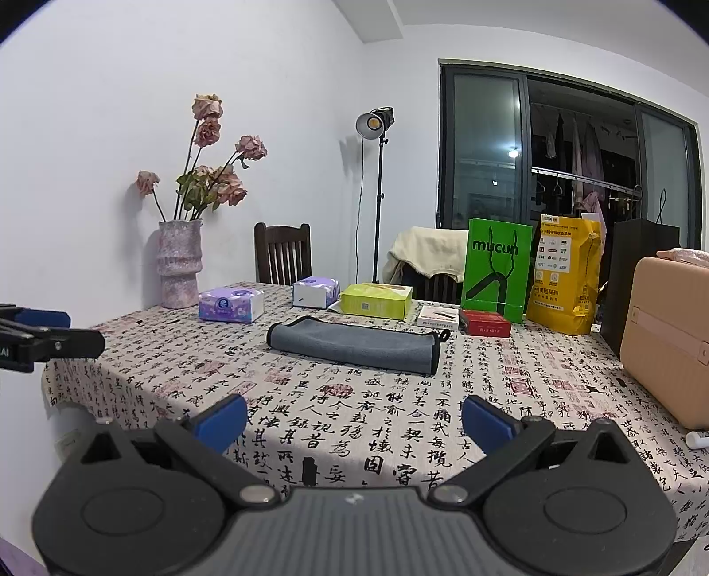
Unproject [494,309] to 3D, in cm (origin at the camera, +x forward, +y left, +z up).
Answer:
(83.4, -37.1, 2.7)

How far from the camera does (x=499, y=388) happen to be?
454 millimetres

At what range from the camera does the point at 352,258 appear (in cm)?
224.0

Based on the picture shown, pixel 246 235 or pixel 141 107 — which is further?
pixel 246 235

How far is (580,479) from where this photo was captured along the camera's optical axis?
0.05 m

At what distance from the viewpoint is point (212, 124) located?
0.60 metres

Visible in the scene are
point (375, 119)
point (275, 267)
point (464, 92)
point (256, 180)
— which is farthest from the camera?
point (464, 92)

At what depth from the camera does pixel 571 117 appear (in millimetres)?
2456

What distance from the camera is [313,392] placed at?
16.91 inches

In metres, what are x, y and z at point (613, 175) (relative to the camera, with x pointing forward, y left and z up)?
(2.472, -2.765, 1.545)

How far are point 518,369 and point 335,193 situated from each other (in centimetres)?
171.9

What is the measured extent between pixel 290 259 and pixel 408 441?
4.236 feet

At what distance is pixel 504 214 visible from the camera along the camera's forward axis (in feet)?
6.99

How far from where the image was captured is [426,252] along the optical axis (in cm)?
166.4

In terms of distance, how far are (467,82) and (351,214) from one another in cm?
140.2

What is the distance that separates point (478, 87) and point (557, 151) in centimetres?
143.2

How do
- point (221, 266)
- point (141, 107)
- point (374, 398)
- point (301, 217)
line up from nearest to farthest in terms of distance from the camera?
point (374, 398)
point (141, 107)
point (221, 266)
point (301, 217)

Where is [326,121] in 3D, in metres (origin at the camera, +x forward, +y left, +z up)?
(1.669, 0.175, 1.157)

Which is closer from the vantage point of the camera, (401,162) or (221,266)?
(221,266)

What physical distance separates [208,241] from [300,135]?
81.0 centimetres

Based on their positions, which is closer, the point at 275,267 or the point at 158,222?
the point at 158,222

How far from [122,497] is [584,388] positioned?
1.912ft

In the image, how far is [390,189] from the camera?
7.122 ft
